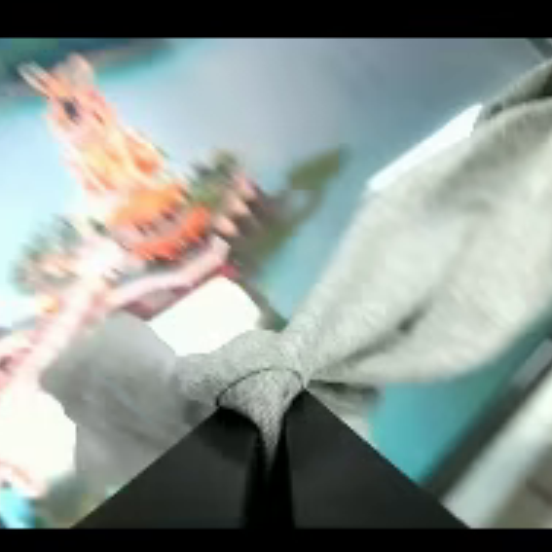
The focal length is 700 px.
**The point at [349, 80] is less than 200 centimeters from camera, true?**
yes

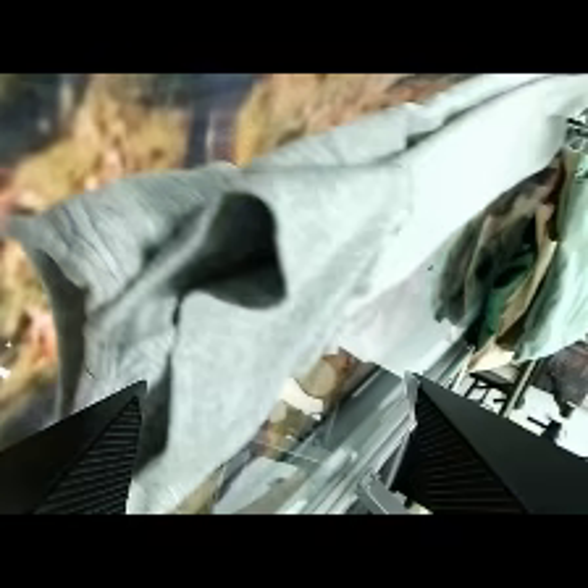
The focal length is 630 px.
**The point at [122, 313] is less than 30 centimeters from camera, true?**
yes

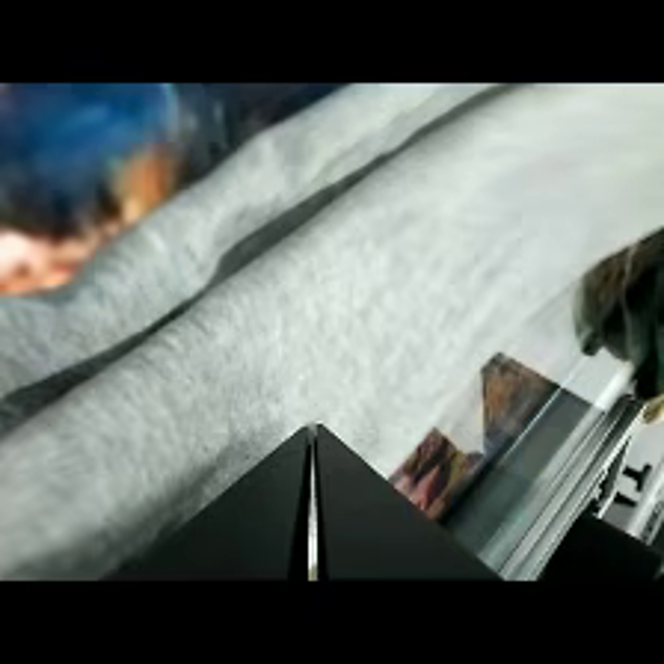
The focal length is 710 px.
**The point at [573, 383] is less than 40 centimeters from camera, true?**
no

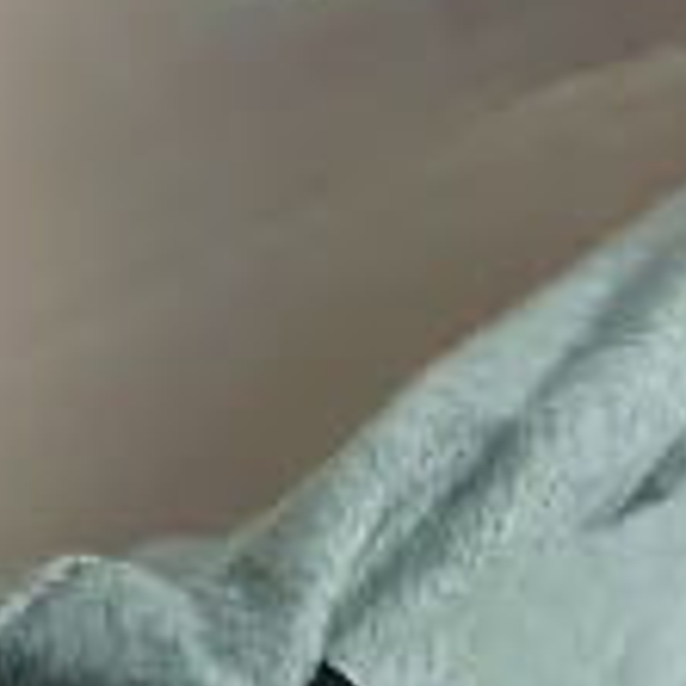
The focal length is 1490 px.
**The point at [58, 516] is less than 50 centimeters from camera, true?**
yes

